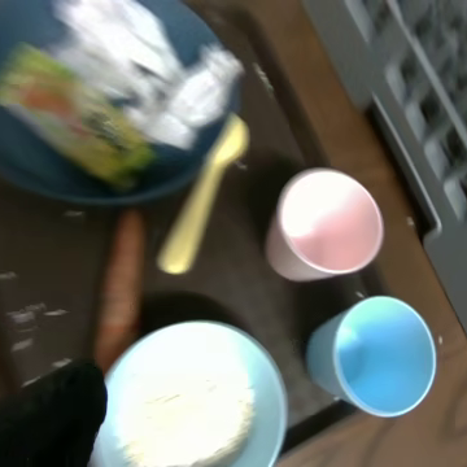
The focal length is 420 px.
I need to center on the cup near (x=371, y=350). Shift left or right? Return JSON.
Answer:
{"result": "right"}
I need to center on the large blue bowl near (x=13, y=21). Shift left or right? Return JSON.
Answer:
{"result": "left"}
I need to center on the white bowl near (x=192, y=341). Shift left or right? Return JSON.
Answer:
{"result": "left"}
